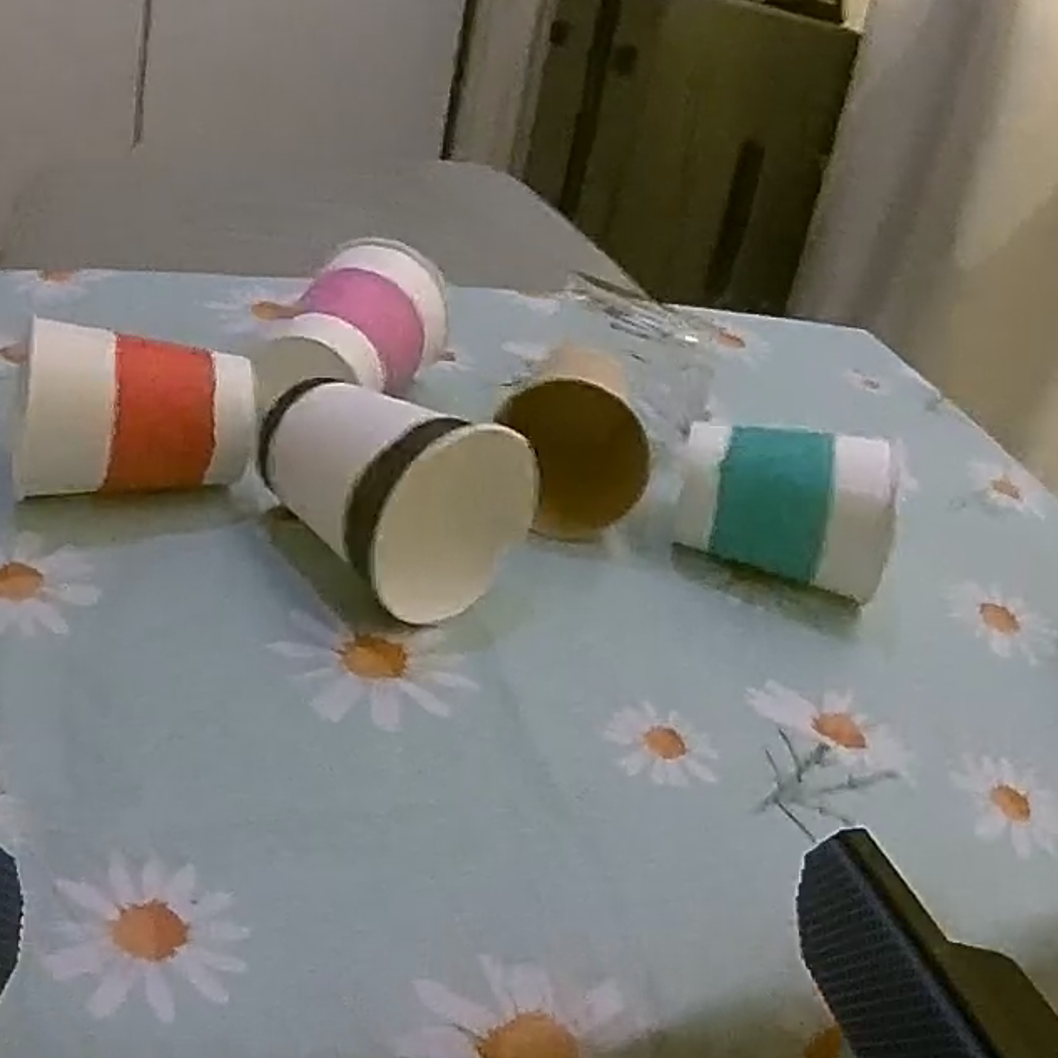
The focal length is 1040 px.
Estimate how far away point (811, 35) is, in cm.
110.8
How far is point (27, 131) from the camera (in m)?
1.44
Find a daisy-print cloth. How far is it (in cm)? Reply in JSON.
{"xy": [406, 950], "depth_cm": 25.9}
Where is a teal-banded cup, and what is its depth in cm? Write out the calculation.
Location: (796, 505)
Edge pixels: (777, 575), (795, 428)
Span in pixels = sqrt((795 - 777)^2 + (575 - 428)^2) = 148 px
Physical span: about 6.1 cm
Depth = focal length * physical span / span in pixels = 1040 * 6.1 / 148 = 42.9 cm
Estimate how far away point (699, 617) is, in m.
0.40
